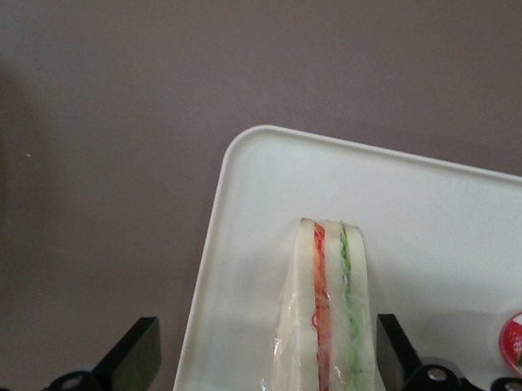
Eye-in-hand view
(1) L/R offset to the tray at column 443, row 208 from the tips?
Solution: right: 12.6 cm
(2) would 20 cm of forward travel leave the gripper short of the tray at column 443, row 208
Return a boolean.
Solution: false
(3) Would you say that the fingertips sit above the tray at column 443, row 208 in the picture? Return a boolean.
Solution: false
